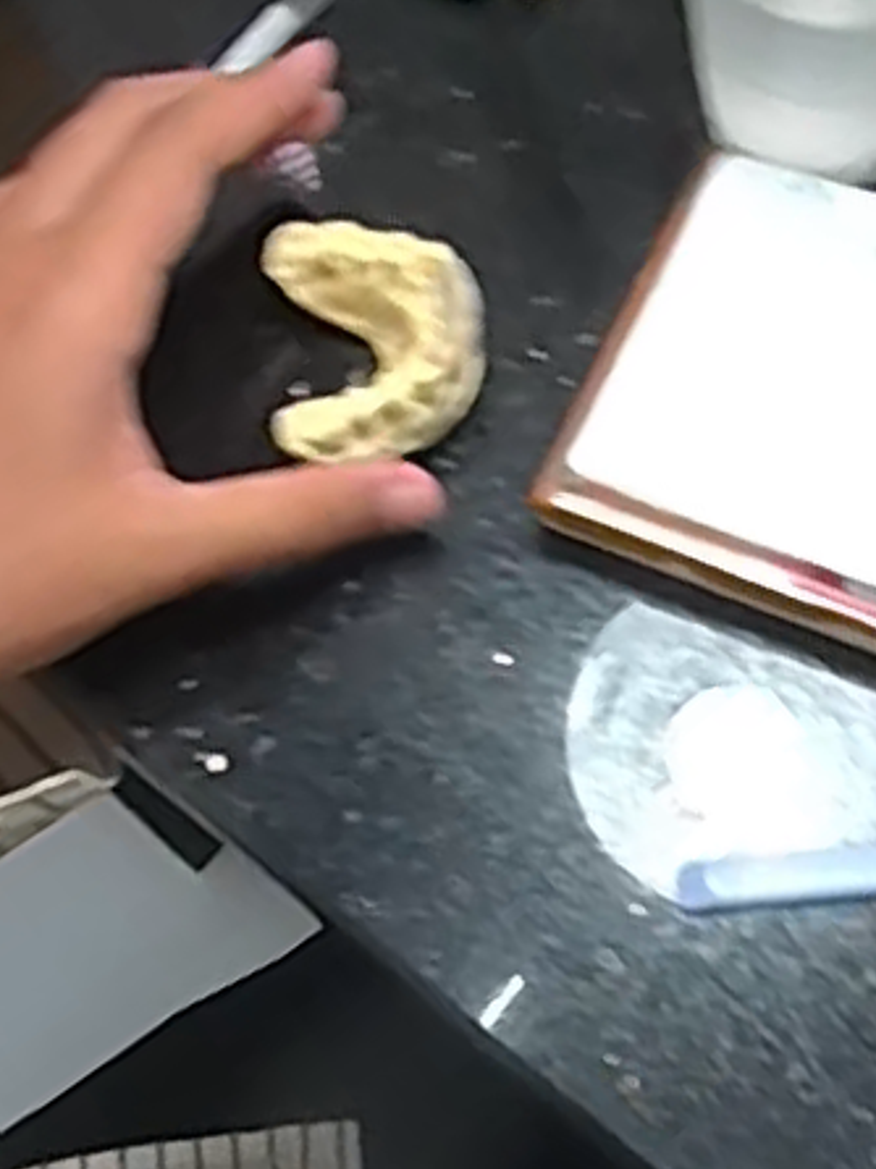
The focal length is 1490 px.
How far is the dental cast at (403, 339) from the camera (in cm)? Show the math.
Edge pixels: (349, 220), (349, 463)
Physical span ≈ 5.1 cm
Apparent span = 463 − 220 = 243 px
Depth = focal length × physical span / apparent span = 1490 × 5.1 / 243 = 31.3 cm
